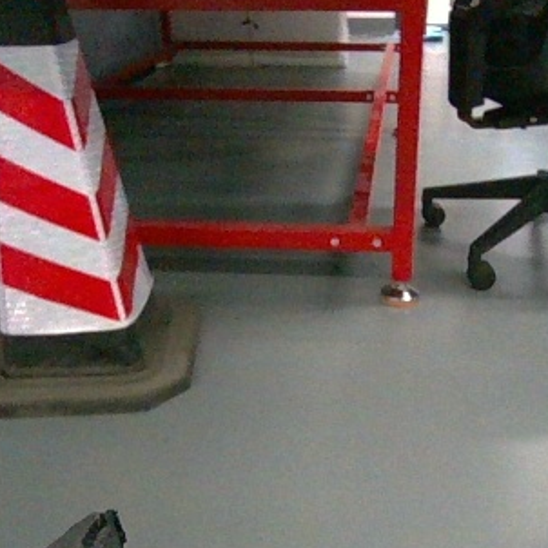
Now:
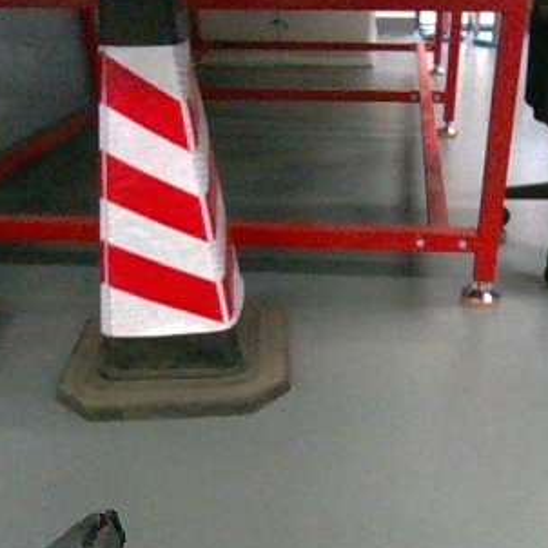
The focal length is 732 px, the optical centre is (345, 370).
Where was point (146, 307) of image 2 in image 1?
[41, 305]
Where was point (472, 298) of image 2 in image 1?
[391, 297]
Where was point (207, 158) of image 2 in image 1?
[101, 157]
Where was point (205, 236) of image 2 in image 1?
[97, 235]
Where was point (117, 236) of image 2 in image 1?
[7, 235]
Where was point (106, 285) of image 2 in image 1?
[1, 284]
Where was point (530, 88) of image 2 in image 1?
[453, 86]
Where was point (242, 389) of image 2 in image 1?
[139, 386]
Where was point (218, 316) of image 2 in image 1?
[114, 315]
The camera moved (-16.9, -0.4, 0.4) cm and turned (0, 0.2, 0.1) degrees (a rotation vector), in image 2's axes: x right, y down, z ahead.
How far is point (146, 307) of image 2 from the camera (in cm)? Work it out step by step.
Same point in image 1: (41, 305)
Lens distortion: small
Corrected for the turn = (41, 305) rotated by (0, -0.2, -0.1) degrees = (38, 305)
Disparity in x = 38 - 146 = -108 px
Pixels from centre = 38 - 345 = -307 px
Depth = (focal length * move right - pixels from centre * move ahead) / disparity = (732 * (-16.9) - (-307) * 0.4) / (-108) = (-12370.8 - (-122.8)) / (-108) = -12248 / (-108) = 113.4 cm
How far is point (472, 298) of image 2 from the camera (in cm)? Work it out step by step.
Same point in image 1: (391, 297)
Lens distortion: small
Corrected for the turn = (391, 297) rotated by (0, -0.2, -0.1) degrees = (388, 297)
Disparity in x = 388 - 472 = -84 px
Pixels from centre = 388 - 345 = 43 px
Depth = (focal length * move right - pixels from centre * move ahead) / disparity = (732 * (-16.9) - 43 * 0.4) / (-84) = (-12370.8 - 17.2) / (-84) = -12388 / (-84) = 147.5 cm
